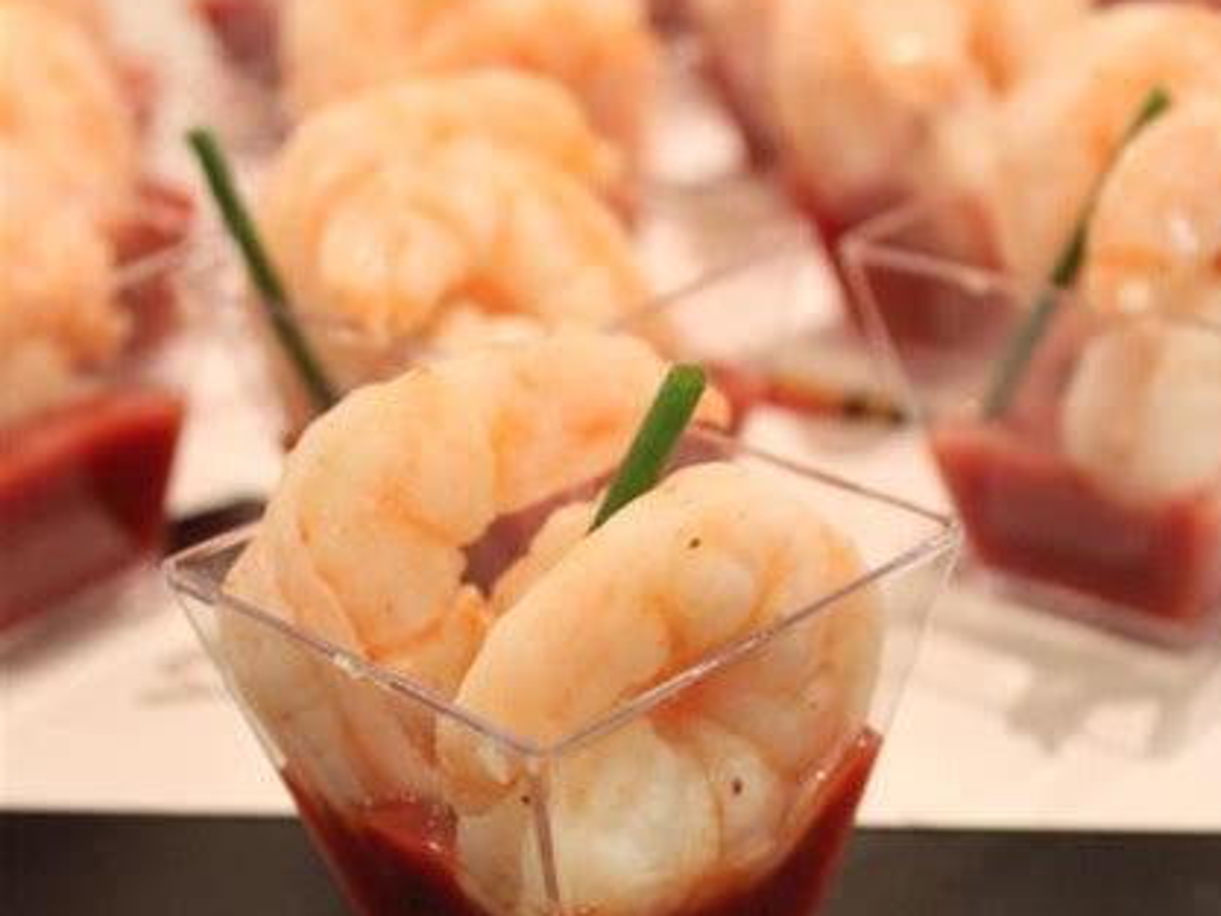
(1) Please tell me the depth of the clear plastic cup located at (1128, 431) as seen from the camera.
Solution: Depth: 13.6 inches.
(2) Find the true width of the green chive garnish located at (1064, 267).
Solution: About 0.1 inches, judging by the image.
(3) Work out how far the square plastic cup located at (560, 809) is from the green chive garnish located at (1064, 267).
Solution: About 3.8 inches, straight-line.
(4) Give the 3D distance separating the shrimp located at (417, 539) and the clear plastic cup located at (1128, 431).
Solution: Somewhere around 3.5 inches.
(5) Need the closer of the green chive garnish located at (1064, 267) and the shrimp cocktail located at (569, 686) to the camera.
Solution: The shrimp cocktail is closest.
